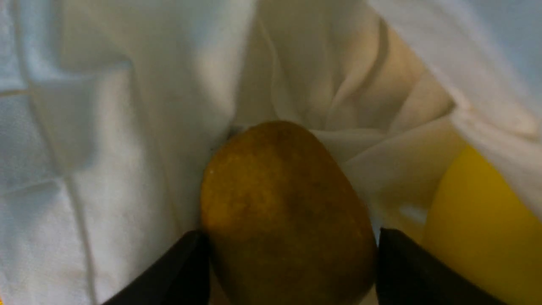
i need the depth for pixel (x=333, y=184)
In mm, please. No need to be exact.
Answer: 110
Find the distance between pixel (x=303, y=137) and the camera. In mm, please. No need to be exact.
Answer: 114
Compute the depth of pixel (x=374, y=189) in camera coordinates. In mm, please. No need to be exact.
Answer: 137
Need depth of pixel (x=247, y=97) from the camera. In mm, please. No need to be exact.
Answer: 129
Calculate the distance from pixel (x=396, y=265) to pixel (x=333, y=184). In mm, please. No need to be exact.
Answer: 27
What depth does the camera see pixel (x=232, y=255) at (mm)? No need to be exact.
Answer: 106
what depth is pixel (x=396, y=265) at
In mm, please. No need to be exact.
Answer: 100
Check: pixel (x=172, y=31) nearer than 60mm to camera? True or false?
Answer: False
